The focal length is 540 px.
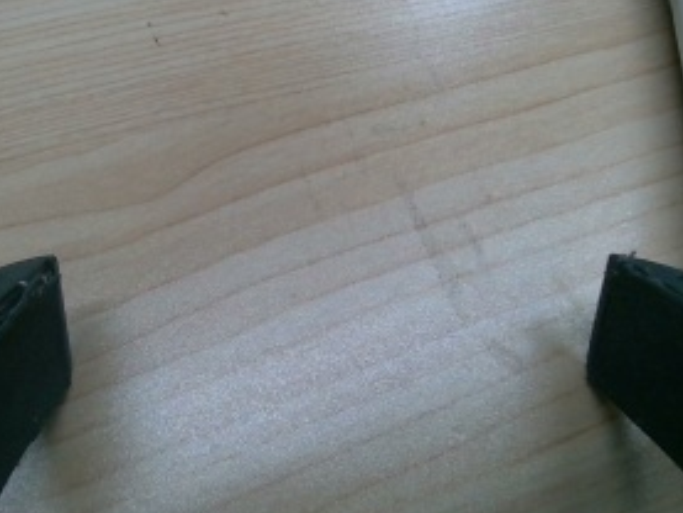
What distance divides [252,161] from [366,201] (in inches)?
1.03

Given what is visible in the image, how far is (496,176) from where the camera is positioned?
12.0 centimetres

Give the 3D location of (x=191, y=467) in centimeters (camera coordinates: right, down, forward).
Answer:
(-2.6, 3.6, 8.9)

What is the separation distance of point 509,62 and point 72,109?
0.105 metres

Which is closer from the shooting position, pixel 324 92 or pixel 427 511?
pixel 427 511

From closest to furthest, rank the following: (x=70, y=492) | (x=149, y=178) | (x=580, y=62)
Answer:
(x=70, y=492) < (x=149, y=178) < (x=580, y=62)

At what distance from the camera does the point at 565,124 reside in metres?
0.128

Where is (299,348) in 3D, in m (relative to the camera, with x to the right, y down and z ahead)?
(-0.008, 0.017, 0.099)

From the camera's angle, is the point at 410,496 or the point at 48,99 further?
the point at 48,99

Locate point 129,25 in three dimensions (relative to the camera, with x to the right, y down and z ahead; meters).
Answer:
(-0.054, -0.059, 0.129)

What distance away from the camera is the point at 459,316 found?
0.105 metres

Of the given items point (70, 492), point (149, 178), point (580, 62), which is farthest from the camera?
point (580, 62)

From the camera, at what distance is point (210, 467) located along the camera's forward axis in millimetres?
89

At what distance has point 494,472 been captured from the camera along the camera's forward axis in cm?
9.4

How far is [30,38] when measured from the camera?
12.5 cm

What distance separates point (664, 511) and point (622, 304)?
0.038 metres

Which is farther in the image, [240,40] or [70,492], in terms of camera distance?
[240,40]

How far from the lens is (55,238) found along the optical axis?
0.103 m

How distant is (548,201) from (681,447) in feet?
0.182

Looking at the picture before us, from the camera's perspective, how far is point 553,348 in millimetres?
104

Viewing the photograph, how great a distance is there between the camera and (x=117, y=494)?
0.281 ft

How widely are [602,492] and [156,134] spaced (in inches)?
4.30

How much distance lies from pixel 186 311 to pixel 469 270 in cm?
5.6
